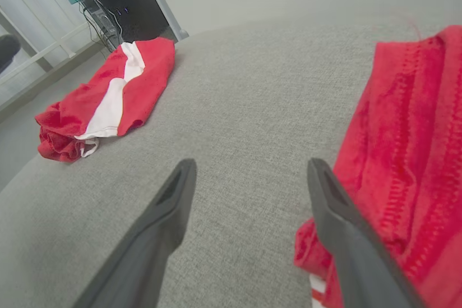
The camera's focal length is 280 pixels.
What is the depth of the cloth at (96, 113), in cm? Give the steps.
Physical span ≈ 21.2 cm
Endpoints: (45, 157), (174, 48)
Apparent span = sqrt((174 - 45)^2 + (157 - 48)^2) = 169 px
Distance from the camera = focal length * physical span / apparent span = 280 * 21.2 / 169 = 35.1 cm
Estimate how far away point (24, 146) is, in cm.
204.2
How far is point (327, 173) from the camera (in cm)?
9.3
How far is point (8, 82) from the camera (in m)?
2.55
